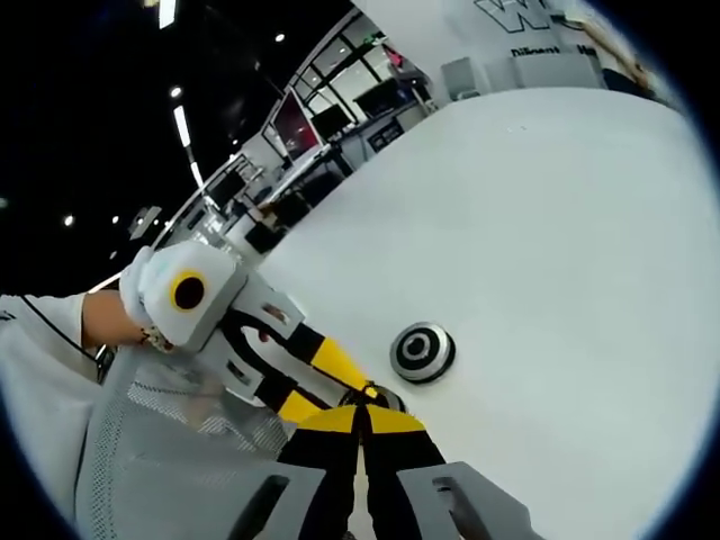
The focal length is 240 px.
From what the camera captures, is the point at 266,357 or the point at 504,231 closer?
the point at 504,231

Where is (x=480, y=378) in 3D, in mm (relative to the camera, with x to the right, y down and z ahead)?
(74, 57, 129)

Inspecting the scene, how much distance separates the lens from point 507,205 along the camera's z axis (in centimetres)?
21.0

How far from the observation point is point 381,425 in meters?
0.082

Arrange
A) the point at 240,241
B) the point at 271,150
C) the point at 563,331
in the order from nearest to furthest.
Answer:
1. the point at 563,331
2. the point at 240,241
3. the point at 271,150

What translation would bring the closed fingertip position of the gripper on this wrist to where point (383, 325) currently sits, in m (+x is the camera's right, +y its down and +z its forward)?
(0.014, -0.028, 0.082)

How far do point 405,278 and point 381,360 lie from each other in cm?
8.6

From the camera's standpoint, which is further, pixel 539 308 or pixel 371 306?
pixel 371 306

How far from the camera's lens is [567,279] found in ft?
0.414

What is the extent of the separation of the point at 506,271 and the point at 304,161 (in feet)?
2.535

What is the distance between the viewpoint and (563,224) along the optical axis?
0.152 meters

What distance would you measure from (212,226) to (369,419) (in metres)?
5.231

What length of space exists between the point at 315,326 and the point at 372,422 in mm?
186

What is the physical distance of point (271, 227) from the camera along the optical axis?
361.3cm

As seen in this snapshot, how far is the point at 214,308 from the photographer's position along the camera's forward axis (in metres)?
0.146

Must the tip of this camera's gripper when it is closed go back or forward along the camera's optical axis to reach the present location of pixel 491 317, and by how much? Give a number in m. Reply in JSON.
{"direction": "forward", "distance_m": 0.025}

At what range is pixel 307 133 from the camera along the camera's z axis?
614 mm

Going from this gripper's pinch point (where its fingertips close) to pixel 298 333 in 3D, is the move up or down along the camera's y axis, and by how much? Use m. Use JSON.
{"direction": "up", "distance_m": 0.031}

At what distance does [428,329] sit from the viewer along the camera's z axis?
0.510 feet

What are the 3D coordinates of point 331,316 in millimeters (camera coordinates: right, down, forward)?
(-34, 32, 257)

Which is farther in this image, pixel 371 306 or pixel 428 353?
pixel 371 306

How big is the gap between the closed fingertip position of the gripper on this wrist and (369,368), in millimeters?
59

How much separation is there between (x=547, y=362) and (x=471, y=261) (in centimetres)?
11.2

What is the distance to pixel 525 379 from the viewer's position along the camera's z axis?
0.110 m

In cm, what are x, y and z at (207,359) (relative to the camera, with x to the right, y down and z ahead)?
(-11.7, 5.4, 14.7)

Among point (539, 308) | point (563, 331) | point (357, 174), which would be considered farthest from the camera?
point (357, 174)

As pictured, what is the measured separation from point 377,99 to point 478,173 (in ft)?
9.871
